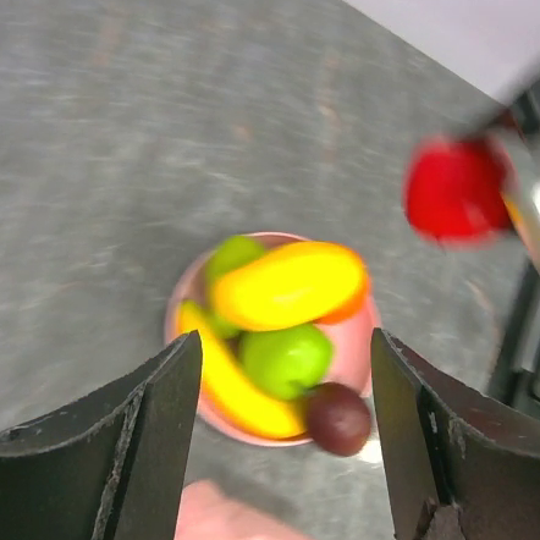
**Question:** For the banana to end up at the dark plum, does it shift right or left?
**Answer:** Right

**Question:** how far and which way, in camera directions (left/right, up/down, forward/back), is the banana at pixel [236, 383] from the plate at pixel [356, 354]? A rough figure will do.
**Answer:** Left by 110 millimetres, down by 13 millimetres and back by 67 millimetres

**Question:** To move the banana at pixel [236, 383] onto the spot where the yellow mango at pixel [290, 284] is, which way and how far in camera left/right, up/down and forward/back? A rough figure will do.
**Answer:** Right by 45 millimetres, up by 83 millimetres and back by 45 millimetres

**Question:** is the green apple too far away for the fingertips if they can only reach 600 millimetres? (Y/N)
**Answer:** N

